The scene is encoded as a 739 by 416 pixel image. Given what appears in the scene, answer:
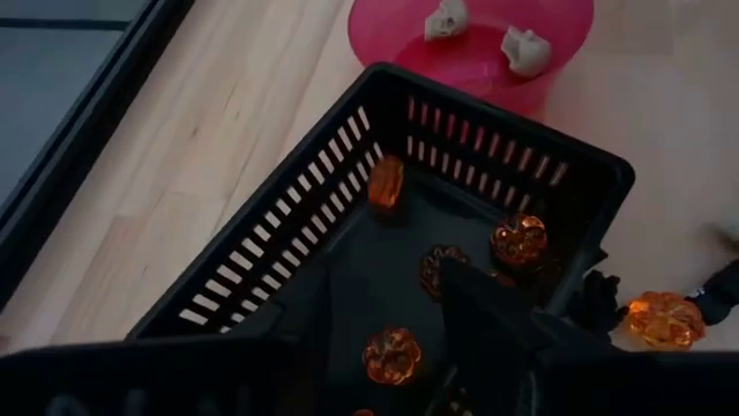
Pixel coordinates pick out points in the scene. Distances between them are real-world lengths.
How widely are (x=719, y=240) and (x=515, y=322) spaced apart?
0.148 metres

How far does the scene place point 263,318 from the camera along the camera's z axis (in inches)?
2.60

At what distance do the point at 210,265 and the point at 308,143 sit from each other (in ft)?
0.201

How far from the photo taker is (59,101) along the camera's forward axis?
1441mm

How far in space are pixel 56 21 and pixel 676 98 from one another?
7.591 feet

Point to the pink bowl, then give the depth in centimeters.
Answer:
(473,58), 21.4 centimeters

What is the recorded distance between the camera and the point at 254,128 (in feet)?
0.750

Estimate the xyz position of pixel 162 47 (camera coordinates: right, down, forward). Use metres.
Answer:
(-0.158, -0.123, 0.279)

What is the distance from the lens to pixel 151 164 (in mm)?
231

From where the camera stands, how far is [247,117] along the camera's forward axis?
0.767ft

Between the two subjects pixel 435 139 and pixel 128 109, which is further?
pixel 128 109

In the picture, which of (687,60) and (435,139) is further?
(687,60)

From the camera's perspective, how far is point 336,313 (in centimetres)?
17.1

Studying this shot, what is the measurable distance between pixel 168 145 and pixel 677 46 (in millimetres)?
301

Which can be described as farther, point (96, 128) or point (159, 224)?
point (96, 128)

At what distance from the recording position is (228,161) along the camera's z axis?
0.221m

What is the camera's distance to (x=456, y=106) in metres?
0.151

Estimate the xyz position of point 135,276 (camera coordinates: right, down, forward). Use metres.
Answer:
(-0.126, 0.035, 0.198)
